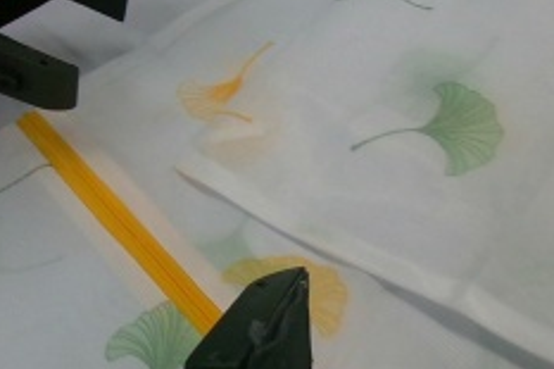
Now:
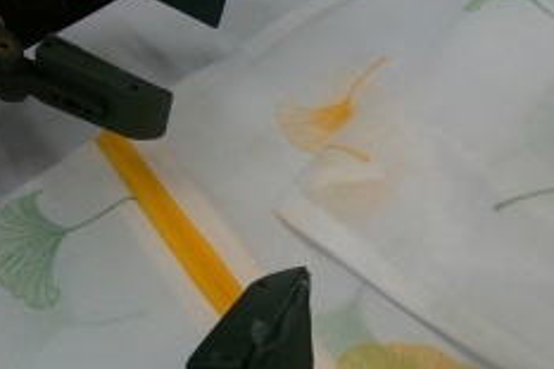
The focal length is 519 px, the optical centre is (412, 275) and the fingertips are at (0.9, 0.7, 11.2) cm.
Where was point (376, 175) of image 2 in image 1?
[259, 132]
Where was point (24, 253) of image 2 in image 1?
out of view
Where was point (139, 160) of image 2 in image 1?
[54, 135]
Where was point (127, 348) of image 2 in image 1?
[47, 287]
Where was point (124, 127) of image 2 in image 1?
[38, 99]
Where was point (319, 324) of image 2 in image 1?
[211, 250]
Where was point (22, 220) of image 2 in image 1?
out of view
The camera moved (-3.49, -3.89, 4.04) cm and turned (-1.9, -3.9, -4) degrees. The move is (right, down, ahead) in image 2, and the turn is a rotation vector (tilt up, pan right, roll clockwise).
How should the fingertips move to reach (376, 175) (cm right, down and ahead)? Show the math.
Match in image 1: (259, 132)
Lens distortion: small
With the camera's turn undone = (259, 132) rotated by (1.9, 3.9, 4) degrees = (306, 107)
Disparity in x = 306 - 376 = -70 px
Pixels from centre = 306 - 412 = -106 px
Depth = (focal length · move right - pixels from centre · move ahead) / disparity = (519 · (-3.49) - (-106) · 4.04) / (-70) = (-1811.31 - (-428.24)) / (-70) = -1383.07 / (-70) = 19.8 cm
Right of the camera = (x - centre x) · depth / focal length = (376 - 412) · 19.8 / 519 = -1.4 cm
Down from the camera = (y - centre y) · depth / focal length = (175 - 275) · 19.8 / 519 = -3.8 cm
Offset = (right, down, depth) - fingertips = (-1.4, -3.8, 19.8) - (0.9, 0.7, 11.2) = (-2.3, -4.5, 8.6) cm
Between the fingers? no
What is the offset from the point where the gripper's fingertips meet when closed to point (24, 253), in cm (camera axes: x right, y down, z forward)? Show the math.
Match in image 1: out of view, so can't triangulate
Depth by eye ≈ 20.1 cm
Right of the camera ≈ -15.2 cm
Down from the camera ≈ -0.9 cm
Offset = (right, down, depth) - fingertips = (-15.2, -0.9, 20.1) - (0.9, 0.7, 11.2) = (-16.1, -1.6, 8.9) cm
Between the fingers? no
